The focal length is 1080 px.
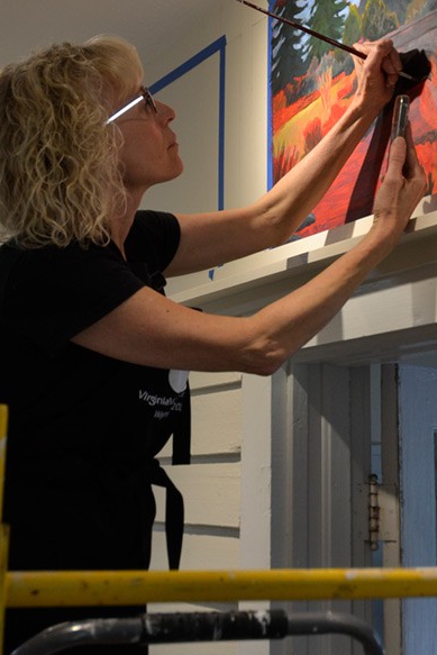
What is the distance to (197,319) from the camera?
1609mm

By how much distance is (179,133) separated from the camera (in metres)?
3.10

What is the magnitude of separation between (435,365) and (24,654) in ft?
5.53

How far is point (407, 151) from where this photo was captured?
6.55 ft

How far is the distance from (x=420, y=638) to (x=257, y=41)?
1494 millimetres

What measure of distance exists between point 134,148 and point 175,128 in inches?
44.5

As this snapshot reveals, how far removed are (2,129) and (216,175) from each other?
1.06 metres

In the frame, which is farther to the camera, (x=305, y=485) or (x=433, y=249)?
(x=305, y=485)

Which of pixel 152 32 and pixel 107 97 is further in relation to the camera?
pixel 152 32

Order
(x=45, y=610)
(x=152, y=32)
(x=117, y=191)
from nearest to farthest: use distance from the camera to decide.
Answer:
(x=45, y=610) → (x=117, y=191) → (x=152, y=32)

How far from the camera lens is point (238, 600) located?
3.75 ft

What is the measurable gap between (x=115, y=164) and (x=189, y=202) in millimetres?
1156

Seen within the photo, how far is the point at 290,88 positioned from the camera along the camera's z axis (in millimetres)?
2527

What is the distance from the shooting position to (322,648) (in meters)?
2.38

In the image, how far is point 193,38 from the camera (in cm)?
307

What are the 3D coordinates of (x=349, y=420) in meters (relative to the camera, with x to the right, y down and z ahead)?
(0.30, 0.21, 2.50)

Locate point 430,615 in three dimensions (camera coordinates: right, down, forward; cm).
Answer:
(49, 66, 250)

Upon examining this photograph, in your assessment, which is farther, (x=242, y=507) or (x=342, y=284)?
(x=242, y=507)

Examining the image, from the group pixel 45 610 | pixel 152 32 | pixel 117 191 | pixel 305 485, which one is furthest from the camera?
pixel 152 32

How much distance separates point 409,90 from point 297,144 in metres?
0.42

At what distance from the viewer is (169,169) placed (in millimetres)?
2090

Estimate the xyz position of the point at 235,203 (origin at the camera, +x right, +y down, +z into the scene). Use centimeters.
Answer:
(4, -32, 276)

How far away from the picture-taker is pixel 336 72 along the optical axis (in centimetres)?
235
